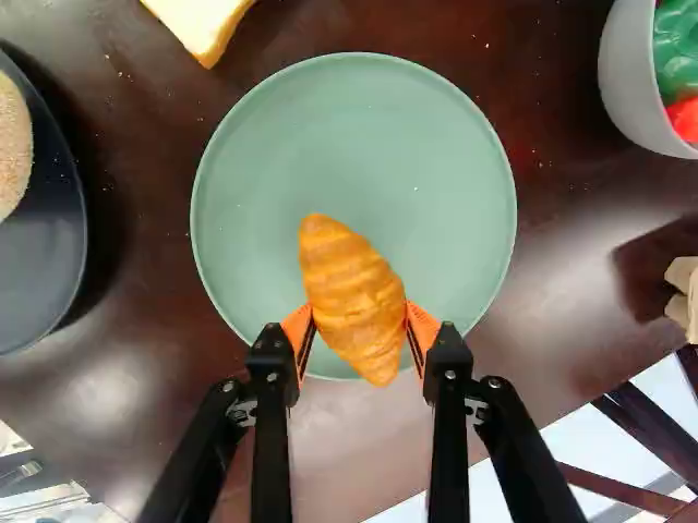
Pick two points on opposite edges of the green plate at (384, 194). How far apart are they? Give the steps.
Real size ~ 24.8 cm
Edge pixels: (191, 202), (515, 189)
Size in pixels = sqrt((515 - 191)**2 + (202 - 189)**2) = 324 px
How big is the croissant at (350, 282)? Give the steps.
Real size ~ 12.6 cm
Edge pixels: (325, 214), (388, 383)
Size in pixels = sqrt((388 - 325)**2 + (383 - 214)**2) = 180 px
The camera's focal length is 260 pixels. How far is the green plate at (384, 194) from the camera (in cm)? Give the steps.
Distance = focal length * real size / size in pixels = 260 * 24.8 / 324 = 19.9 cm
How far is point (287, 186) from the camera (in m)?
0.20
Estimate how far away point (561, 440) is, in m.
1.38
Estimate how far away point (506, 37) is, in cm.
19.5
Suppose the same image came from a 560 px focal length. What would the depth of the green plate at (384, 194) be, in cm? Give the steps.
Distance = focal length * real size / size in pixels = 560 * 24.8 / 324 = 42.9 cm
